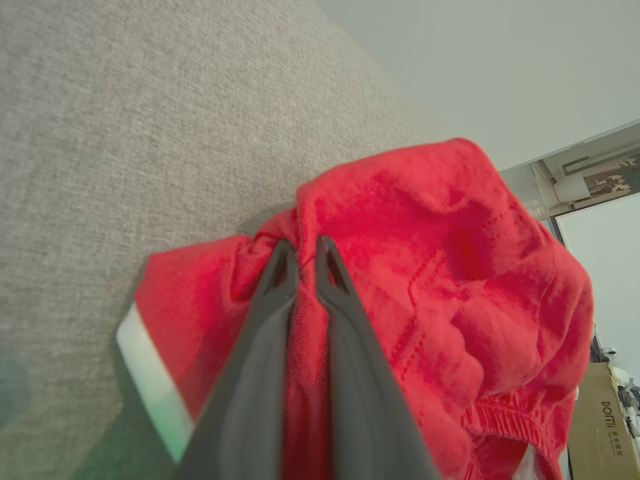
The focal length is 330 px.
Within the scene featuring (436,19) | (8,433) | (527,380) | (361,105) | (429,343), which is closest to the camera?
(8,433)

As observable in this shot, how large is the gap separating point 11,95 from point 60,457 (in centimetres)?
8.9

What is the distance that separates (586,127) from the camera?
0.864 m

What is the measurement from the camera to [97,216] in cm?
8.2

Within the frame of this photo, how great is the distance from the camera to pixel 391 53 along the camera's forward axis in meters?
0.641

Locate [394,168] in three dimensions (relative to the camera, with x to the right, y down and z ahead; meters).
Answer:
(0.027, -0.026, 0.118)

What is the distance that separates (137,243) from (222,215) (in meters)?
0.031

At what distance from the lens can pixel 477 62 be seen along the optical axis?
0.666 metres

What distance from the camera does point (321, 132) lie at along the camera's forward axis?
0.571 feet

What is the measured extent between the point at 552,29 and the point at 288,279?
79.2cm

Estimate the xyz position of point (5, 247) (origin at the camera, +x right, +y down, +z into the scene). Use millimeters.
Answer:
(-72, 2, 67)

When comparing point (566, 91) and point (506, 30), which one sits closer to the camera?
point (506, 30)

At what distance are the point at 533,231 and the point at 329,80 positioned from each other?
14.1cm

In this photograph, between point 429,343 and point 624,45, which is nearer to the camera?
point 429,343

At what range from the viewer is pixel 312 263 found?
0.095m

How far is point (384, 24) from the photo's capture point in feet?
1.914

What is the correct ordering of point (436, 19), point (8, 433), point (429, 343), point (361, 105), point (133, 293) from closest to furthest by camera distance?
1. point (8, 433)
2. point (133, 293)
3. point (429, 343)
4. point (361, 105)
5. point (436, 19)

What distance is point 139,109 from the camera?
9.9 centimetres

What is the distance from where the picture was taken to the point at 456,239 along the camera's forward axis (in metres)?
0.140

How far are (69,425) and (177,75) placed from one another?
0.371 ft

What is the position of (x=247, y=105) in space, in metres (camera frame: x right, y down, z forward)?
(-0.032, -0.059, 0.136)

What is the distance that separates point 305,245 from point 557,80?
884 mm
